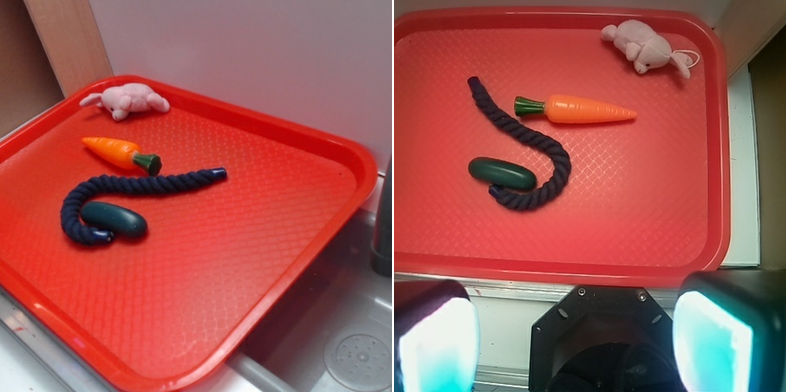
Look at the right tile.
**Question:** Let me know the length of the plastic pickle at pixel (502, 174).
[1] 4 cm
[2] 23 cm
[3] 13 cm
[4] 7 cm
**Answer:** 4

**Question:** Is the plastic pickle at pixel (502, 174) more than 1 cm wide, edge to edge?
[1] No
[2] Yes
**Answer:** 2

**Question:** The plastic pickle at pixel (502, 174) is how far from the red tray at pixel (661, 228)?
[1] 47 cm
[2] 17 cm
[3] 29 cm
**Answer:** 2

